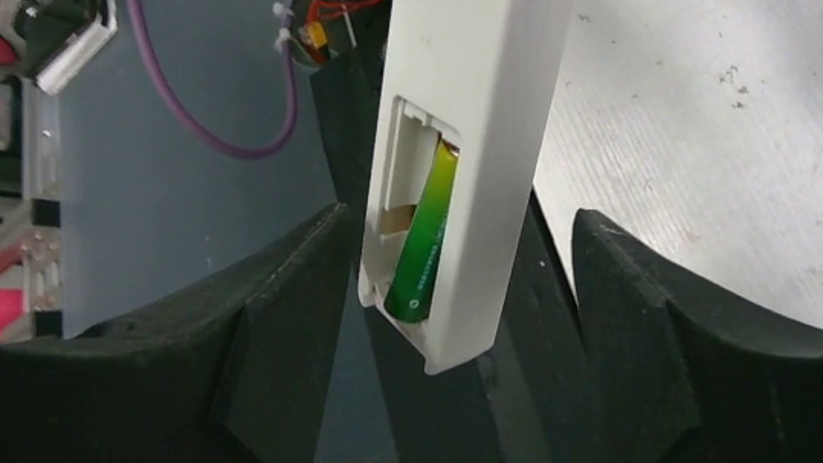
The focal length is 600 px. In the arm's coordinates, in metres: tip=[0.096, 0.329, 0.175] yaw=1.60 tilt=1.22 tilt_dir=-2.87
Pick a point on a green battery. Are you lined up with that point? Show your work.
Green battery: pixel (408, 300)
Where the gripper would land, going straight down: (459, 221)
Gap right in the picture ≈ -0.005 m
Gap up in the picture ≈ -0.020 m
Picture right, in the arm's axes = (cos(yaw), sin(yaw)) = (cos(1.60), sin(1.60)) = (-0.029, 1.000)
Picture up, in the arm's axes = (-sin(yaw), cos(yaw)) = (-1.000, -0.029)
Move = gap right · picture right + gap up · picture up = -0.005 · (-0.029, 1.000) + (-0.020) · (-1.000, -0.029) = (0.020, -0.004) m
Goal = tip + move = (0.096, 0.329) + (0.020, -0.004) = (0.116, 0.325) m
Length of the move = √(0.020² + (-0.004)²) = 0.02040 m
Lined up (within 0.02 m)? 0.02040 ≥ 0.02, so no
